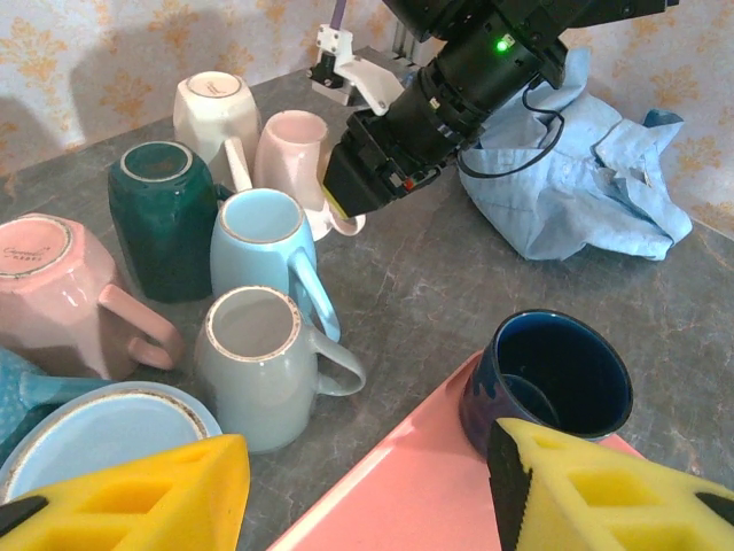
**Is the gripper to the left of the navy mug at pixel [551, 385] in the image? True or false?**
true

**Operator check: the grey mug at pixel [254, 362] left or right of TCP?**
left

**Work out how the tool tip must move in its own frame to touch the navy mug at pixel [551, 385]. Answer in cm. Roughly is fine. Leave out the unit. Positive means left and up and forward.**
-14, -15, +20

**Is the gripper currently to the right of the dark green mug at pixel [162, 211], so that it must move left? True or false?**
true

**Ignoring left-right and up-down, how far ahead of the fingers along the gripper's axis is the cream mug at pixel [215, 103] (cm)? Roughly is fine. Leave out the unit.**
33

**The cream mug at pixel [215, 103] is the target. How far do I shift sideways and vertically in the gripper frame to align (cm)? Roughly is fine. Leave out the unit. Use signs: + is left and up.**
+13, +4

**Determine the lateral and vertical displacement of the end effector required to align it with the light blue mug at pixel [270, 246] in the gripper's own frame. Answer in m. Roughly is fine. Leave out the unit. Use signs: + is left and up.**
+0.06, -0.04

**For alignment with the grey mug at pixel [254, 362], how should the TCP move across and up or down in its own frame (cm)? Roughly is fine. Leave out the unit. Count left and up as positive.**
+6, -7

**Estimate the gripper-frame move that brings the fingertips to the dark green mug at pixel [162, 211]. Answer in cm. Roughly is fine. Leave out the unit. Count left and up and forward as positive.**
+14, -2, +22

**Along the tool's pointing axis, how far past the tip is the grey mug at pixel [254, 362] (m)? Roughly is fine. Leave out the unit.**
0.12

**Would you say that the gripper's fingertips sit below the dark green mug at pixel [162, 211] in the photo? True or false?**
true

